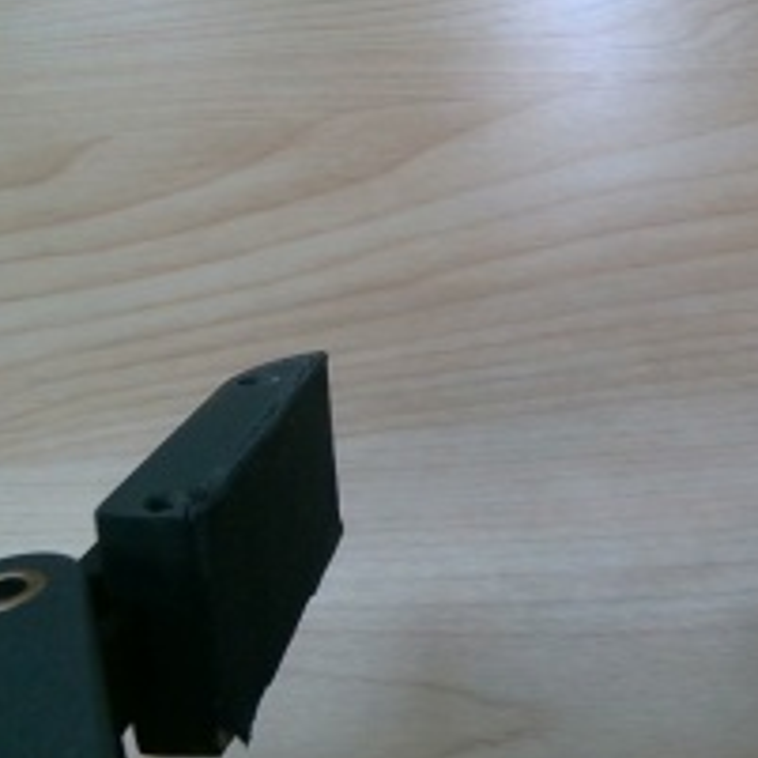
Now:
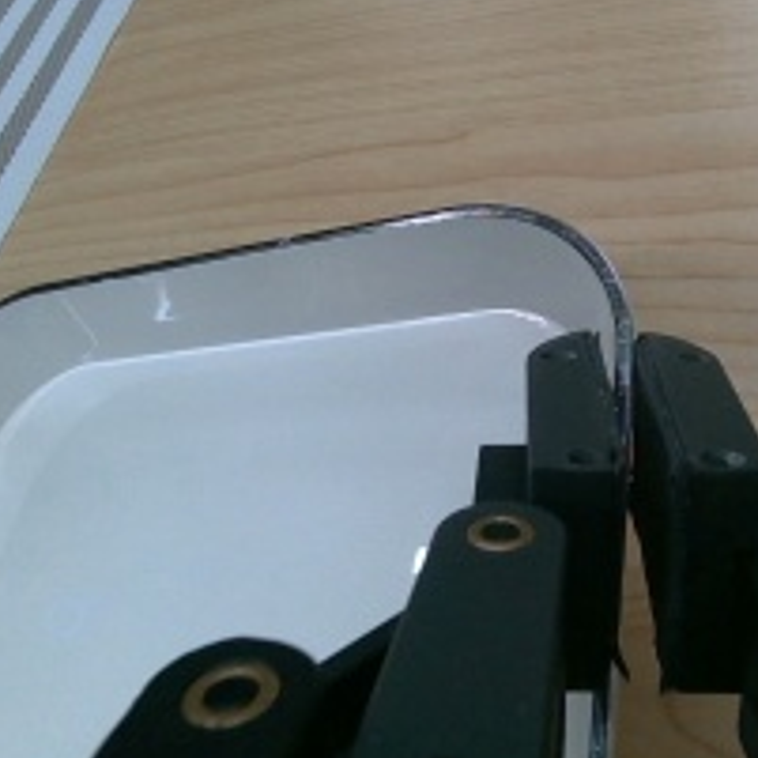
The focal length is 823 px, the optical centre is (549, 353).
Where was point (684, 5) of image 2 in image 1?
out of view
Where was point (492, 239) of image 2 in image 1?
out of view
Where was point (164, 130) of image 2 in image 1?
out of view
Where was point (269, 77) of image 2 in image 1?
out of view
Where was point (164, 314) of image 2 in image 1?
out of view
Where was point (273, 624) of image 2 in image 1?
out of view
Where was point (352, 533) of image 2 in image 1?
out of view
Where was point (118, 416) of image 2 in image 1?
out of view
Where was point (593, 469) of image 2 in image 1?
on the gripper
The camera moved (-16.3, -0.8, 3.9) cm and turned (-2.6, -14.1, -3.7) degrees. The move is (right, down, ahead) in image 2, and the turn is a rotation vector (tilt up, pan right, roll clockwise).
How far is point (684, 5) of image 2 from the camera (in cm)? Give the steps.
Same point in image 1: out of view, so can't triangulate
Estimated depth ≈ 21.3 cm
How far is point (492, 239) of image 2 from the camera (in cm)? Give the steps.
Same point in image 1: out of view, so can't triangulate
Estimated depth ≈ 14.2 cm
